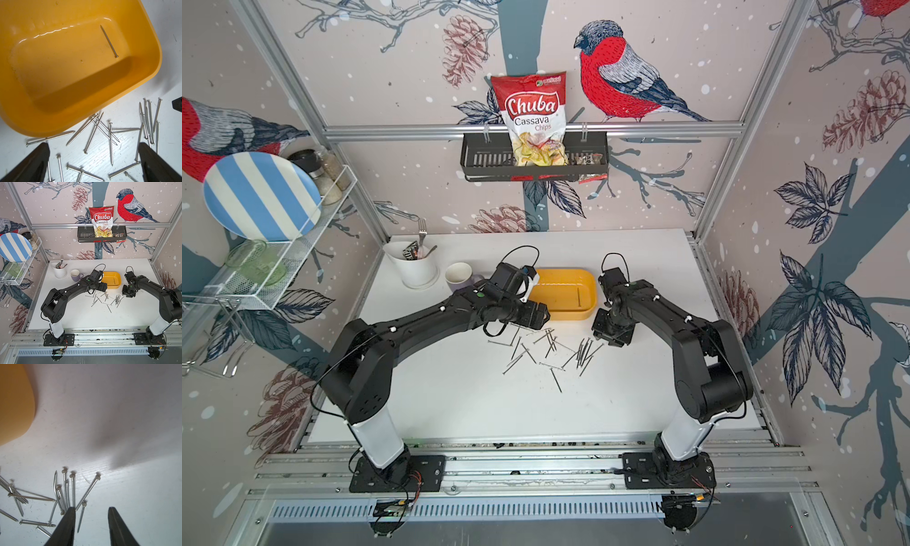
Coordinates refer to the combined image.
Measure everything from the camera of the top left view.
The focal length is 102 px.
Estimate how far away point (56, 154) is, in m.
0.170
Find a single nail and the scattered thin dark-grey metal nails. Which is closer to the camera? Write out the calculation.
Single nail: pixel (109, 41), depth ≈ 21.8 cm
Scattered thin dark-grey metal nails: pixel (111, 138), depth ≈ 19.3 cm
Compare the depths: 19.3 < 21.8
Answer: scattered thin dark-grey metal nails
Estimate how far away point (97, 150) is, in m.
0.189
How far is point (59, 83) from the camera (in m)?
0.183
